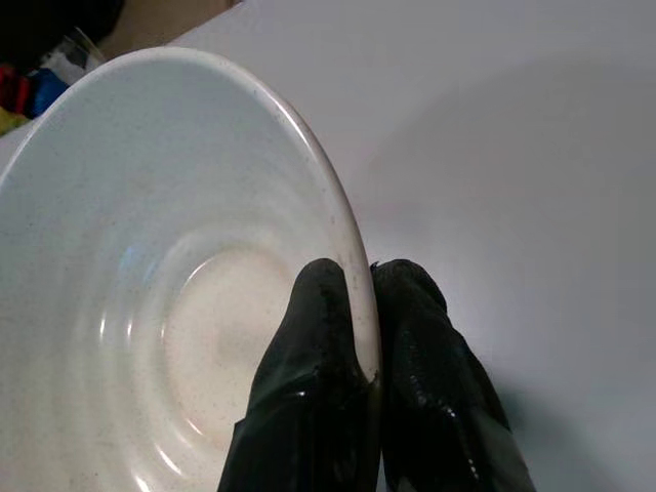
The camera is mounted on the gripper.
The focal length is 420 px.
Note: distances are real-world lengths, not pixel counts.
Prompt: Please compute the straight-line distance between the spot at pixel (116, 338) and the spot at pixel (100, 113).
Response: About 3.1 in apart.

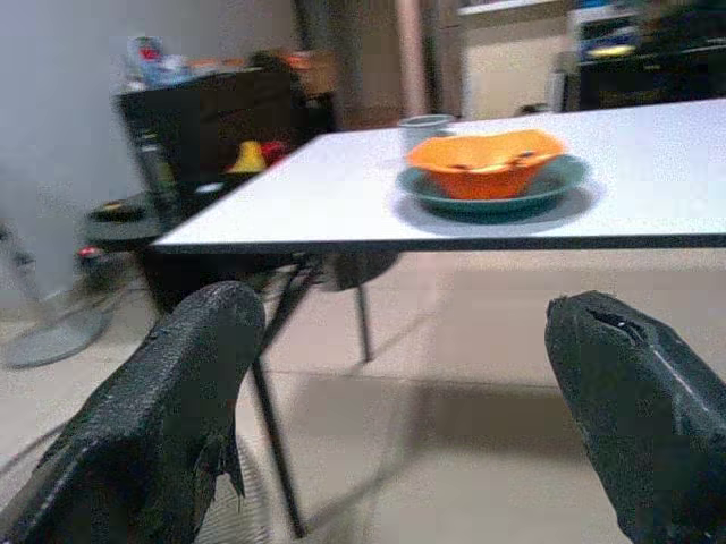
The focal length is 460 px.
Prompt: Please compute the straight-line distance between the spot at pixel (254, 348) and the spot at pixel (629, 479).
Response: About 2.5 in apart.

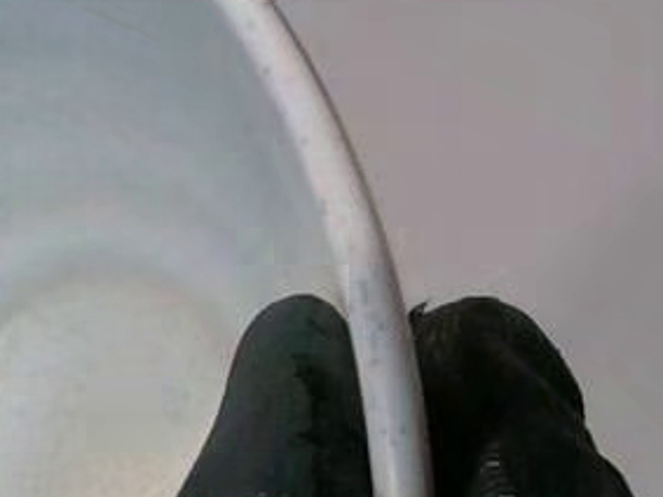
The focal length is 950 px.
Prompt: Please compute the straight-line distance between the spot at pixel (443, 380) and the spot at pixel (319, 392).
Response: About 0.4 in apart.

